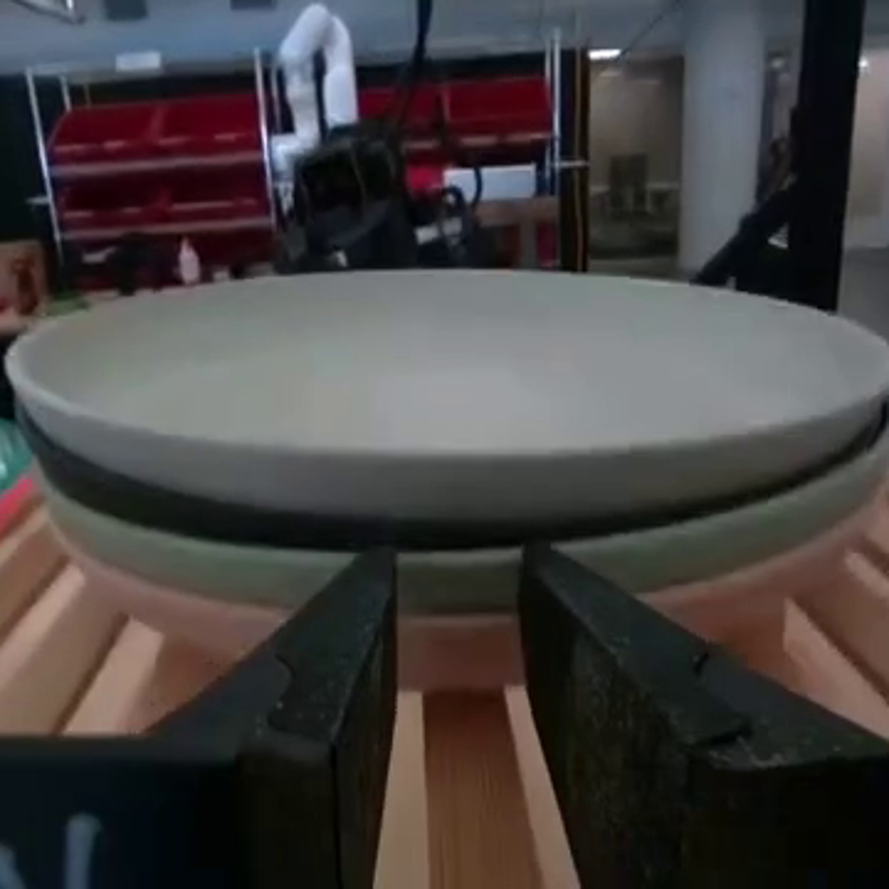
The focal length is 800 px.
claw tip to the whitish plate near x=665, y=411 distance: 5.2 inches
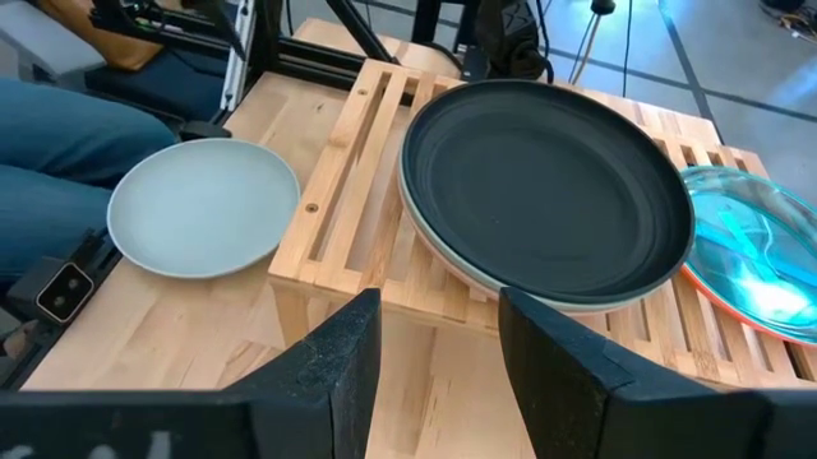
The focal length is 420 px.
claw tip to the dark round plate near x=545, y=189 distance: 8.2 inches
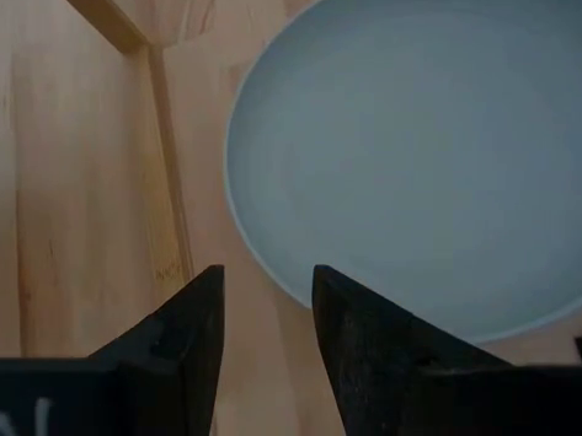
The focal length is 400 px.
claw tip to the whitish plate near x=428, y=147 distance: 6.1 inches
